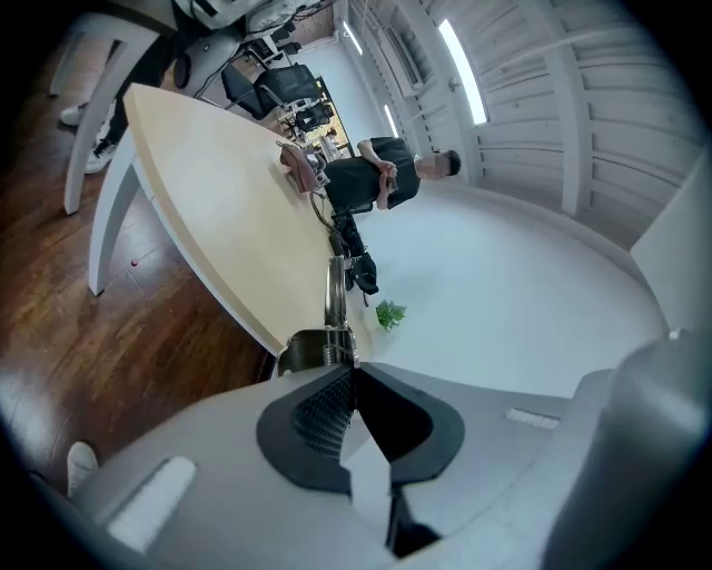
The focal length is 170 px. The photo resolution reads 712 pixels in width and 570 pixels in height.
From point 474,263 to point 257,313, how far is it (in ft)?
4.119

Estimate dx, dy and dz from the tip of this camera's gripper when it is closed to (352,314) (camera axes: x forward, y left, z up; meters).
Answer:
(0.568, 0.023, -0.081)

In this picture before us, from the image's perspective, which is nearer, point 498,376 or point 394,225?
point 498,376

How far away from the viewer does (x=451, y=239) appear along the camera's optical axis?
1297 mm

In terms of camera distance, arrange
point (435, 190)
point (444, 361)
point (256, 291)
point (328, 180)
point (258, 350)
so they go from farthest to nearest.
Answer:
1. point (435, 190)
2. point (258, 350)
3. point (444, 361)
4. point (328, 180)
5. point (256, 291)

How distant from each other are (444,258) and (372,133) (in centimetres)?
448.4

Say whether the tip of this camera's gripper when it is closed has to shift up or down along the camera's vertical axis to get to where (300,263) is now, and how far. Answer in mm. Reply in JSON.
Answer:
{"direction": "up", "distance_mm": 97}

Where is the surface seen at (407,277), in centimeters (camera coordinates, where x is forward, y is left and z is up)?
(114.4, -36.3, 2.7)

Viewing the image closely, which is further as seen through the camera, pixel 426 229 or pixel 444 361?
pixel 426 229

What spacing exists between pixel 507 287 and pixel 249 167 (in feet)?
4.025

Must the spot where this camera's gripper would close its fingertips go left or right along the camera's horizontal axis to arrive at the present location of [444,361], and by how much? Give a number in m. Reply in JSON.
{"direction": "right", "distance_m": 0.385}

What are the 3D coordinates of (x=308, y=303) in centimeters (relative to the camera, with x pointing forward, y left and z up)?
(36.0, 10.3, -4.8)

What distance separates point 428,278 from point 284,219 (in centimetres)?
96.2

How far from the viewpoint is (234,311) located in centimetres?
19.0

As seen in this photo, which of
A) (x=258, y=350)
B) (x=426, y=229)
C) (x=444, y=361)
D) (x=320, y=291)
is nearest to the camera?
(x=320, y=291)

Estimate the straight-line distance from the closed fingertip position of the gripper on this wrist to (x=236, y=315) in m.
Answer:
0.186

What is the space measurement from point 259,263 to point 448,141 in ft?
11.550

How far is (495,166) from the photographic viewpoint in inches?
63.67

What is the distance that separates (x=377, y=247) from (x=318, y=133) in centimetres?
412.1

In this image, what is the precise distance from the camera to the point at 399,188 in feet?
3.539

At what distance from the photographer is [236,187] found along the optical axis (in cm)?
22.4

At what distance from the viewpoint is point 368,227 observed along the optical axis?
6.615 ft

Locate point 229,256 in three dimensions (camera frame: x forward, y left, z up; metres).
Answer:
(0.186, 0.162, 0.032)

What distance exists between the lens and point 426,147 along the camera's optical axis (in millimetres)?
2895

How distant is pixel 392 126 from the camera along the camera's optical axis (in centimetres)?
308.7

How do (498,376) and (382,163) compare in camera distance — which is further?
(382,163)

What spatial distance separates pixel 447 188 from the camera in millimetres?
2304
